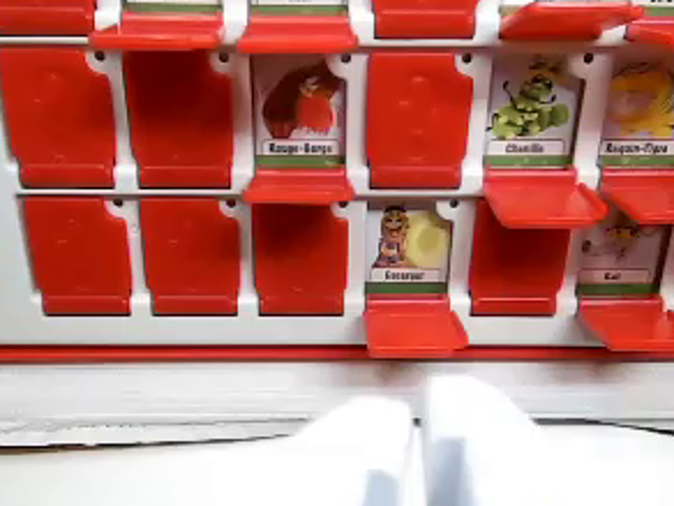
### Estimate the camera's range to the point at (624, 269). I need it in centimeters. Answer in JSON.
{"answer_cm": 24.7}

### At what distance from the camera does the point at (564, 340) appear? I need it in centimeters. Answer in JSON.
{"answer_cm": 24.7}

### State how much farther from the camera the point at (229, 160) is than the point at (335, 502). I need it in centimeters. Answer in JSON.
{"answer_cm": 14.7}

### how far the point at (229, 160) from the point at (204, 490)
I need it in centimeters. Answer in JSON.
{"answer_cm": 10.5}

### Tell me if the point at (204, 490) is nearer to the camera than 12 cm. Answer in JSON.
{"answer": false}

